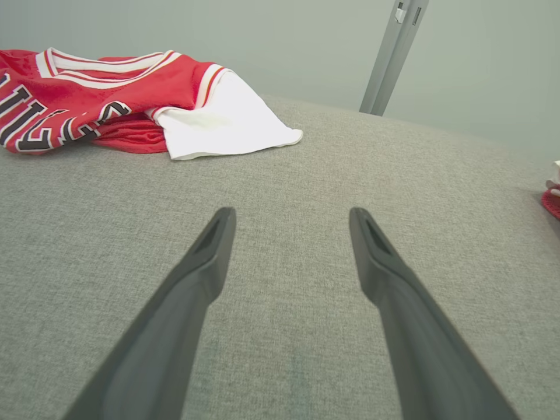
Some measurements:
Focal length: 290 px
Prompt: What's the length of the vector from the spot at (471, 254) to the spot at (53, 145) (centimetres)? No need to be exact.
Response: About 33 centimetres, straight-line.

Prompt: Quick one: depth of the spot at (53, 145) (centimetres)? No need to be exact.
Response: Looks like 22 centimetres.

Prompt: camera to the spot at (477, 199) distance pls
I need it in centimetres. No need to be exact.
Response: 27 centimetres from the camera.

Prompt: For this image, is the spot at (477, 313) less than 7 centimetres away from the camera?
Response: no

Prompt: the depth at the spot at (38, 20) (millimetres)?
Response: The camera is 555 millimetres from the spot at (38, 20).

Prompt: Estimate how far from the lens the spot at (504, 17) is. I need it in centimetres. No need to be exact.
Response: Roughly 55 centimetres.

